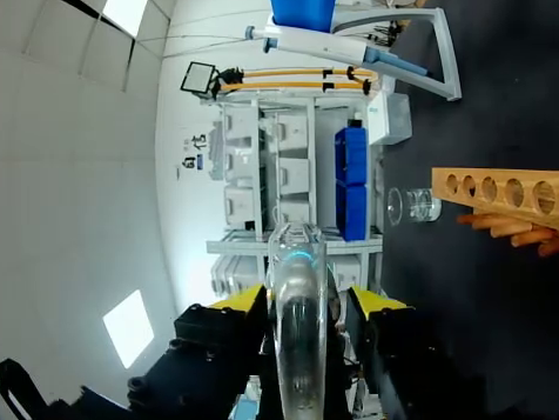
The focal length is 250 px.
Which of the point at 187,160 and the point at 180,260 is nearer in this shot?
the point at 187,160

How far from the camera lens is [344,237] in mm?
1891

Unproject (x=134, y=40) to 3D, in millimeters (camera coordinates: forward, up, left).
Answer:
(1722, 1629, 1518)

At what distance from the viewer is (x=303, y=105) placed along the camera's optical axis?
205.0cm

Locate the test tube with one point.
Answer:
(298, 335)

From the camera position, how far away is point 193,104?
2346mm

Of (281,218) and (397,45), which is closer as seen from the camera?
(397,45)

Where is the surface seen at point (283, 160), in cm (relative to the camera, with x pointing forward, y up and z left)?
(172.7, 34.7, -2.6)

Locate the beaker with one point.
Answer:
(413, 206)

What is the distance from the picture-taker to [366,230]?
1.805 metres

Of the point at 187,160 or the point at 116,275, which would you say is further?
the point at 187,160

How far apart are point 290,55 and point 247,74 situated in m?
0.641

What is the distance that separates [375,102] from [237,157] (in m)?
1.495

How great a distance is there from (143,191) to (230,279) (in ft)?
4.273

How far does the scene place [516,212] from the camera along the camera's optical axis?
0.114 metres

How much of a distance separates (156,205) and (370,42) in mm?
2866

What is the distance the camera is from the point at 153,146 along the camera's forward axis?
2436 millimetres

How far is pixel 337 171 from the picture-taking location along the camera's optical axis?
2.197 meters

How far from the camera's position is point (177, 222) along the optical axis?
101.63 inches
